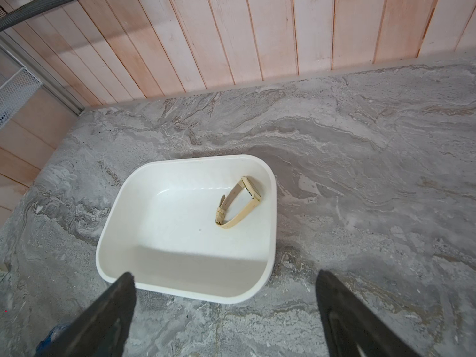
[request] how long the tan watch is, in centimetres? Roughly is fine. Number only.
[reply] 8
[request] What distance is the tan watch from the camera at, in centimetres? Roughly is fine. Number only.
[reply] 30
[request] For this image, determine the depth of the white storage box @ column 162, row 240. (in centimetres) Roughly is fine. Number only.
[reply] 34
